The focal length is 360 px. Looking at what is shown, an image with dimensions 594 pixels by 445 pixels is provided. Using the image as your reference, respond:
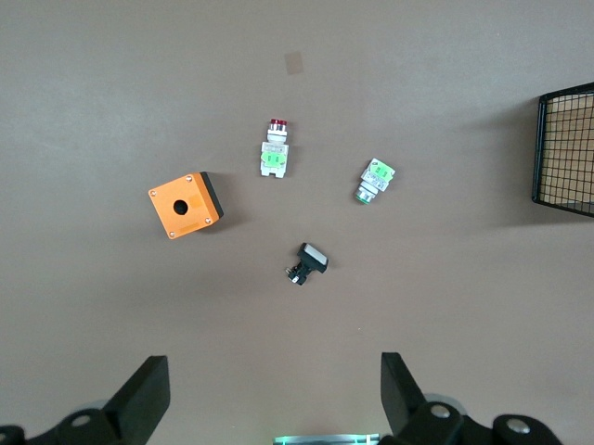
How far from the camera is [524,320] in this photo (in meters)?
0.59

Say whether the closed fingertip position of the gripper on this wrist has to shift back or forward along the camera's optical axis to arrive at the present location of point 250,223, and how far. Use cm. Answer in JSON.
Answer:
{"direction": "forward", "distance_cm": 41.0}

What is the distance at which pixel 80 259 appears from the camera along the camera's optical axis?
0.60 meters

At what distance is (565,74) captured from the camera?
1.668ft

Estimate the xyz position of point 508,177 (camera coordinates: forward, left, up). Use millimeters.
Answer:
(543, -316, 75)

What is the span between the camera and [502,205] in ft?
1.81

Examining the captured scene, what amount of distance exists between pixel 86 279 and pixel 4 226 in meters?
0.16

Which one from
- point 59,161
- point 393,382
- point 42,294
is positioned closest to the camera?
point 393,382

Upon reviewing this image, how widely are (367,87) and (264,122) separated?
0.16 metres

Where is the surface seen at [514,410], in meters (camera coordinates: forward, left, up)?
(0.629, -0.379, -0.325)

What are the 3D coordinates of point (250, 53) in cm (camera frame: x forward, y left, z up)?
(51.9, 7.2, 25.1)

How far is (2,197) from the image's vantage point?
1.906ft

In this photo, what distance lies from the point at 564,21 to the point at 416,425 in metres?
0.62

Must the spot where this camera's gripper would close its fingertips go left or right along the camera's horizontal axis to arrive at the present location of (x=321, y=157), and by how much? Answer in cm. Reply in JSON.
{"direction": "right", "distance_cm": 4.3}

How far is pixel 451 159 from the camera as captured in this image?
540 mm

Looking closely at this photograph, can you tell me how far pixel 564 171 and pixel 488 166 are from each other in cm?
9.8

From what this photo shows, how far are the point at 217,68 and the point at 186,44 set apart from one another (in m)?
0.06

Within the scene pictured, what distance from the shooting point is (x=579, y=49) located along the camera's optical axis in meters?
0.50

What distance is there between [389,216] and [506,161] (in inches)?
7.53

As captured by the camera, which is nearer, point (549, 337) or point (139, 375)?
point (139, 375)

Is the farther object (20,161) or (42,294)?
(42,294)

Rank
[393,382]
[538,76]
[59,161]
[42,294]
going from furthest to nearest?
[42,294] → [59,161] → [538,76] → [393,382]

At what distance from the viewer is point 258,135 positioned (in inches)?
21.41

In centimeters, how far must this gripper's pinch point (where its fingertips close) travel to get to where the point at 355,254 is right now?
42.6

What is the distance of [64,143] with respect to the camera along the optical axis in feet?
1.83

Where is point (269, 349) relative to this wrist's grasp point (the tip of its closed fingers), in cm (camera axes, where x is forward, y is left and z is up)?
(45.8, 4.2, -15.0)

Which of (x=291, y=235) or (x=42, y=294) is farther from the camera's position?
(x=42, y=294)
